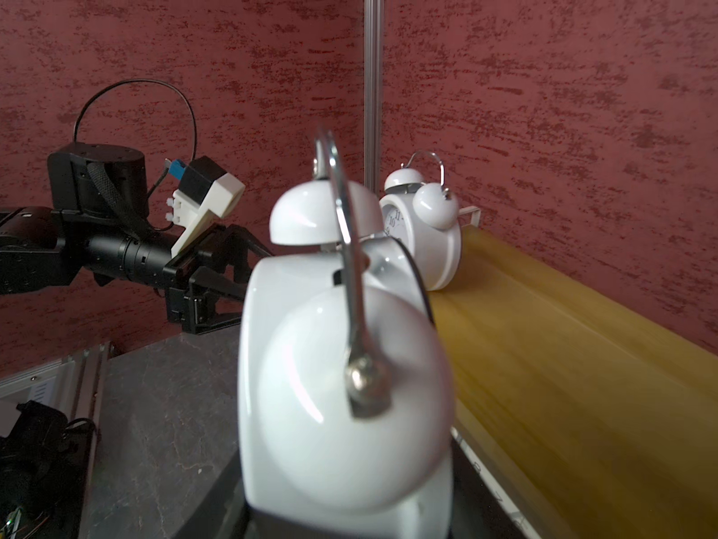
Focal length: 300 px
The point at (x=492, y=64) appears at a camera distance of 492 mm.
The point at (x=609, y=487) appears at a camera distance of 165 mm.
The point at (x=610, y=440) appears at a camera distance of 184 mm.
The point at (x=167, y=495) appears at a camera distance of 455 mm.
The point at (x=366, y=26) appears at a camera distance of 675 mm.
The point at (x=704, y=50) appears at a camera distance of 308 mm.
